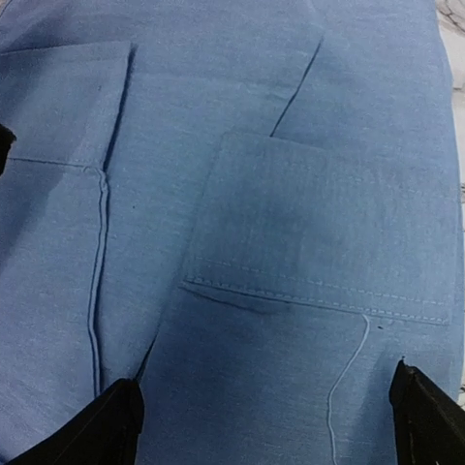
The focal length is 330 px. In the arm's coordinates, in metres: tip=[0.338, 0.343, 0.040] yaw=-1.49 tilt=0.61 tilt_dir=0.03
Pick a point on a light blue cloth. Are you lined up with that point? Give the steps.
Light blue cloth: pixel (227, 188)
Spot straight below the gripper: (258, 386)
Offset right in the picture ~ -0.010 m
Offset up in the picture ~ 0.071 m
Picture right, in the arm's axes = (cos(yaw), sin(yaw)) = (cos(-1.49), sin(-1.49)) = (0.081, -0.997)
Picture up, in the arm's axes = (-sin(yaw), cos(yaw)) = (0.997, 0.081)
Move = offset right * picture right + offset up * picture up = -0.010 * (0.081, -0.997) + 0.071 * (0.997, 0.081) = (0.070, 0.016) m
Goal = tip + move = (0.338, 0.343) + (0.070, 0.016) = (0.408, 0.359) m
Length of the move = sqrt(0.070**2 + 0.016**2) = 0.072 m
Lined up (within 0.02 m)? 0.072 >= 0.02, so no
